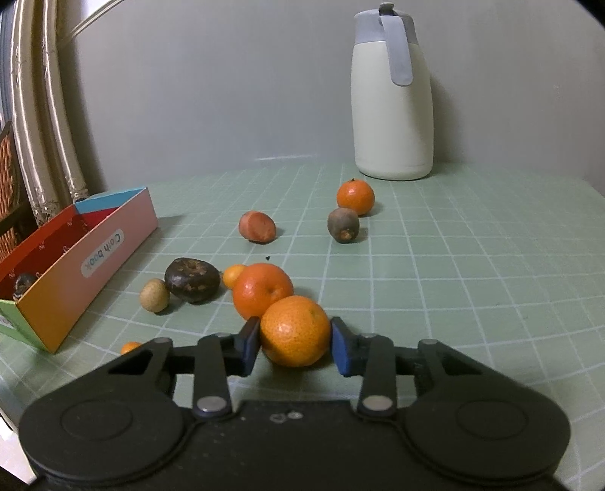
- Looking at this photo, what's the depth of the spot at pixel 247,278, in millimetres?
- It's roughly 167 mm from the lens.
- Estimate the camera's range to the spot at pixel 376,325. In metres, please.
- Approximately 0.169 m.
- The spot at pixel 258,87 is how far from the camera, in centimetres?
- The spot at pixel 258,87 sits about 47.3 cm away.
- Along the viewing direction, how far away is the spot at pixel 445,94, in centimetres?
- About 39.4 cm from the camera.
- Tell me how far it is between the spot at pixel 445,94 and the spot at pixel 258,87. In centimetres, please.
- Just about 35.6 cm.
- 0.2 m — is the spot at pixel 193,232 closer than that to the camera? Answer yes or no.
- no
